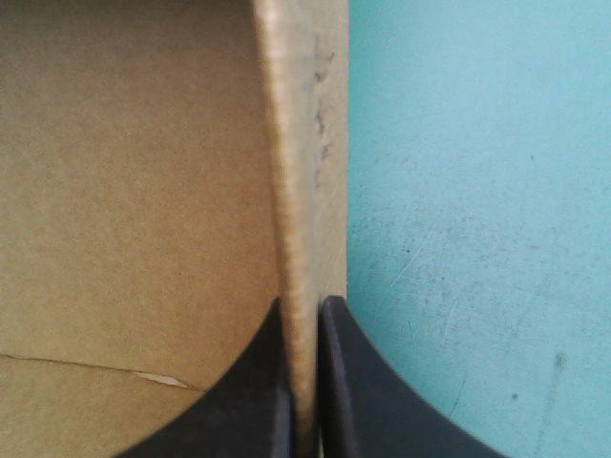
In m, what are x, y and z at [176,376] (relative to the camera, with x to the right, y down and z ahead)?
(-0.054, 0.071, 0.199)

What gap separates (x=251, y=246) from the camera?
0.562 feet

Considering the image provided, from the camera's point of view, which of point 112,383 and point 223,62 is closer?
point 223,62

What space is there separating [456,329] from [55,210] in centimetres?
26.6

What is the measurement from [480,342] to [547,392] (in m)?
0.049

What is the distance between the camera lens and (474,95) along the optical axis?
39.0cm

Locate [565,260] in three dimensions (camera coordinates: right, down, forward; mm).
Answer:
(184, 38, 334)

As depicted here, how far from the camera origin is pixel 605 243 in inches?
13.10

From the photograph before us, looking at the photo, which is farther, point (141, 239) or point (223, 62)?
point (141, 239)

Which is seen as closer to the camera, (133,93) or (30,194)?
(133,93)

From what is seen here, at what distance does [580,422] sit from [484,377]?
0.061 m

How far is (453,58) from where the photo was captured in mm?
405

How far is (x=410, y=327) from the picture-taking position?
0.340 metres

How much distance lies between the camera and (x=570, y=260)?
0.334 metres

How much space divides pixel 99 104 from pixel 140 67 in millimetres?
22

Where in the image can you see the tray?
[125, 191]

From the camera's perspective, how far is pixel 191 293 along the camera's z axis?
0.185 meters

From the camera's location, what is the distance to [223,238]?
6.81 inches

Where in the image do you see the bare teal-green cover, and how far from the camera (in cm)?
[477, 191], 36.4 cm
